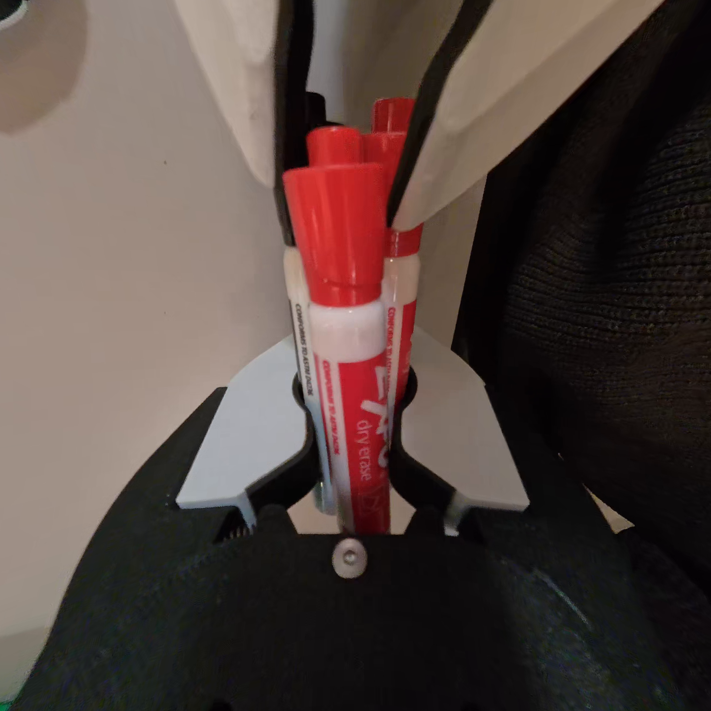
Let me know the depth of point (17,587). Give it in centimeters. 19.4 centimeters
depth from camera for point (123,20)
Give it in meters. 0.105 meters
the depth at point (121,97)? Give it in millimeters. 113 millimeters
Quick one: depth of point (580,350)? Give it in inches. 6.7 inches
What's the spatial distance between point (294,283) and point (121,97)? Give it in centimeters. 11.8 centimeters
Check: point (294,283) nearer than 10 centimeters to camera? Yes
